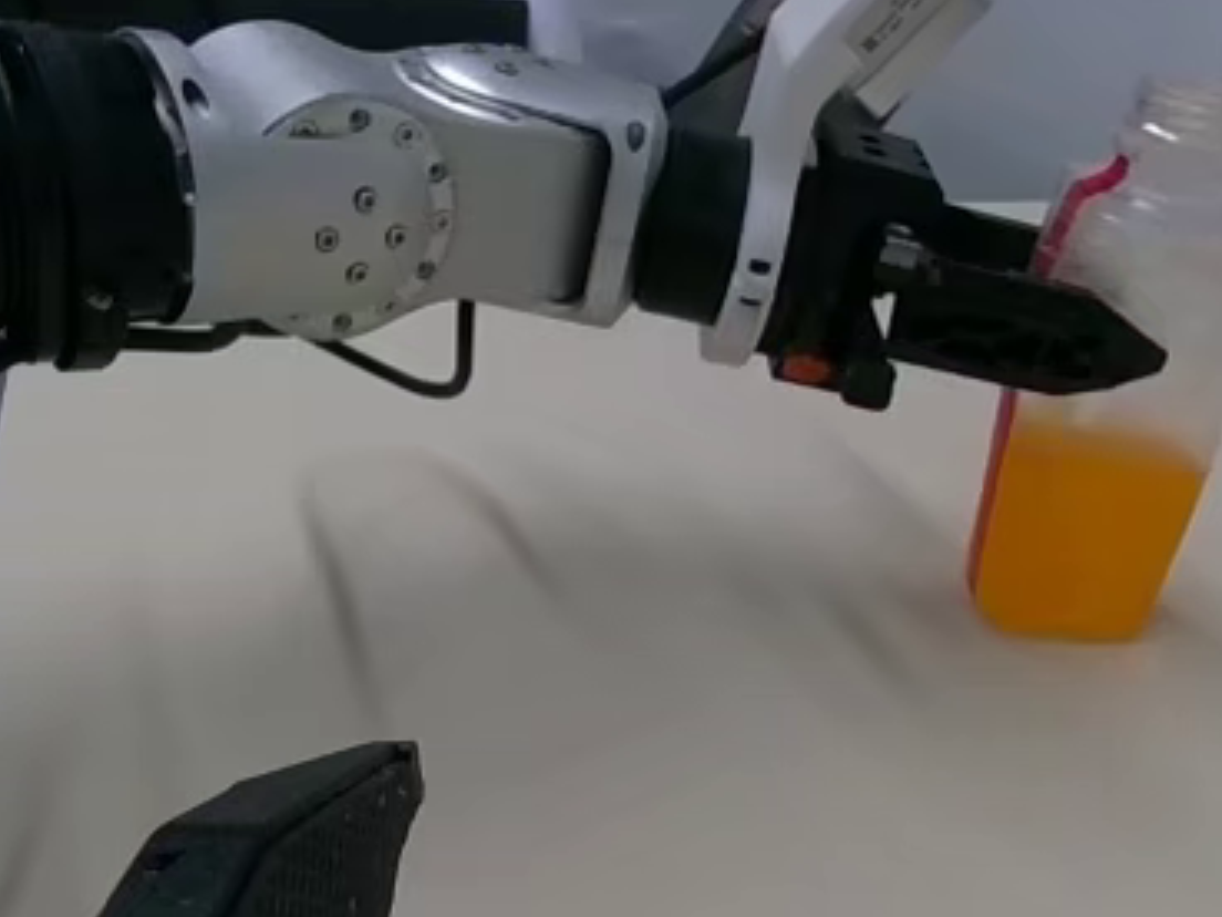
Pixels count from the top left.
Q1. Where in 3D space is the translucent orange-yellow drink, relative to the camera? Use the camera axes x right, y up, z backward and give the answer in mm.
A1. [103, 43, -373]

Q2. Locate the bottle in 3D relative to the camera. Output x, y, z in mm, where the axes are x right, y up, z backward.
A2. [111, 107, -326]

